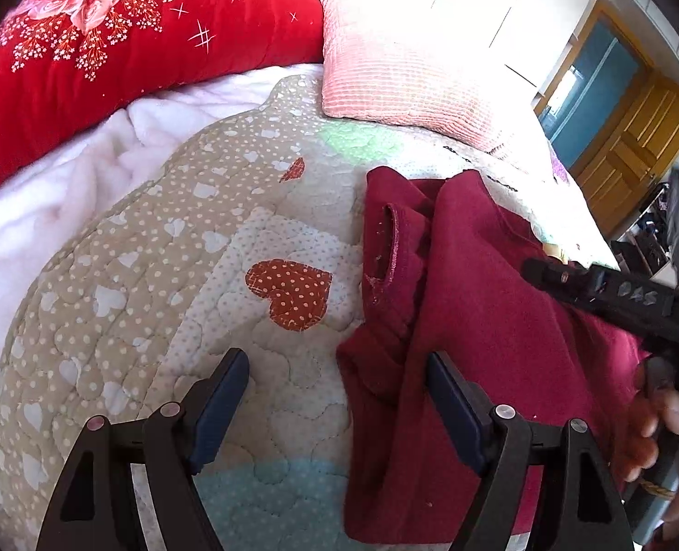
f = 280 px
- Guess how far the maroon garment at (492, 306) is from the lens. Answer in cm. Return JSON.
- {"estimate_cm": 14}
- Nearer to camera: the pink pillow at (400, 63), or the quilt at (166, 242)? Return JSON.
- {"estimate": "quilt"}
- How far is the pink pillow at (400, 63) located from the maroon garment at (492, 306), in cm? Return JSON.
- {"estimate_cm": 26}
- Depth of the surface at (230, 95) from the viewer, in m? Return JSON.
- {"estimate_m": 0.27}
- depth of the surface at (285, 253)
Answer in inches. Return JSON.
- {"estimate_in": 6}
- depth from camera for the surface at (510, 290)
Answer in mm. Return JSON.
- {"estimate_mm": 148}
